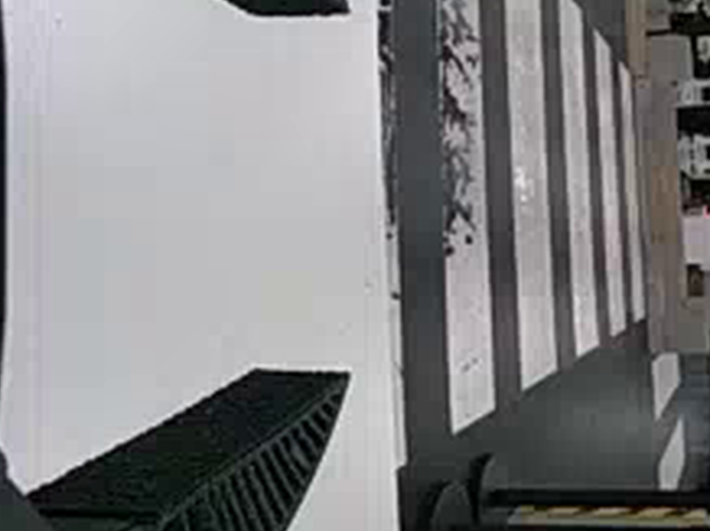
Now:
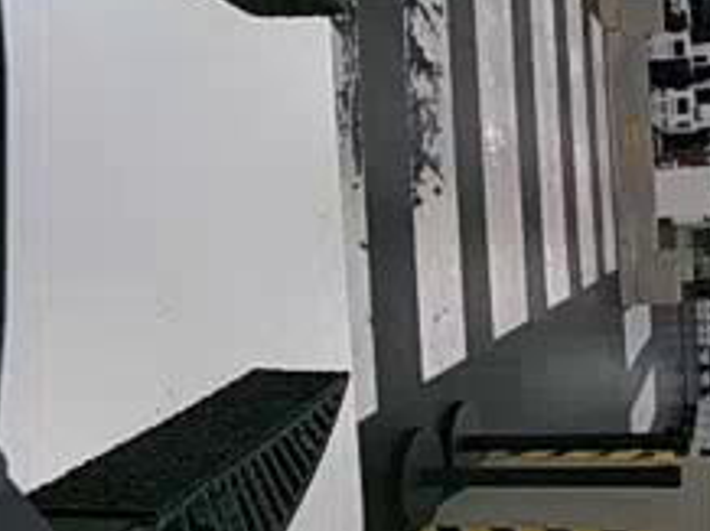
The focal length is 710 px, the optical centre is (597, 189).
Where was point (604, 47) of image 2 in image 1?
[632, 95]
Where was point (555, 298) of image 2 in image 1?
[583, 347]
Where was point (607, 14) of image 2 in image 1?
[635, 62]
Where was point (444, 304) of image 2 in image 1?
[474, 355]
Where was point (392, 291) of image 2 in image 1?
[423, 342]
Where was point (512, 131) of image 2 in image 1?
[543, 180]
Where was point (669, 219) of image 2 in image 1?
[697, 266]
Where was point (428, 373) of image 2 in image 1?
[456, 424]
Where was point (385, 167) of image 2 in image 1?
[419, 217]
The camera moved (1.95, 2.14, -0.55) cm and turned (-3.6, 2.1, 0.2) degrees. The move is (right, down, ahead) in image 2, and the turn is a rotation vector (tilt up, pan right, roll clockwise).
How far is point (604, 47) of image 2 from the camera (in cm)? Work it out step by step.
Same point in image 1: (632, 95)
Lens distortion: small
Without the rotation = (632, 95) rotated by (3.6, -2.1, -0.2) degrees = (606, 49)
Disparity in x = 606 - 604 = 2 px, too small to triangulate
Estimated depth ≈ 655.9 cm
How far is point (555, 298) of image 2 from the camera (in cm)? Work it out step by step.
Same point in image 1: (583, 347)
Lens distortion: small
Without the rotation = (583, 347) rotated by (3.6, -2.1, -0.2) degrees = (558, 301)
Disparity in x = 558 - 555 = 3 px, too small to triangulate
Estimated depth ≈ 430.3 cm
